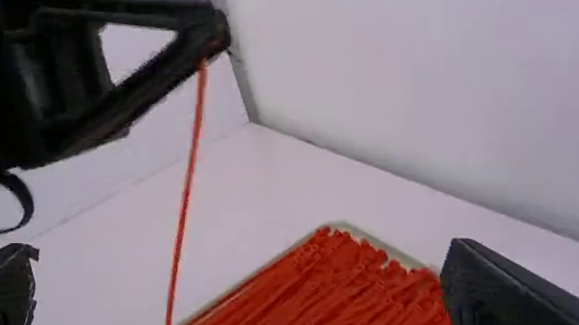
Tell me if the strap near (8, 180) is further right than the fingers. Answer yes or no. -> no
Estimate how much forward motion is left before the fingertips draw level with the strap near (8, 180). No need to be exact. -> Still 6 cm.
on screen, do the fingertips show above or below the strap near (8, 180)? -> The fingertips appear below the strap near (8, 180) in the photo.
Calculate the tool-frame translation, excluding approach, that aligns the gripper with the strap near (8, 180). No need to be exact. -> You'd move 9 cm to the left and 2 cm down.
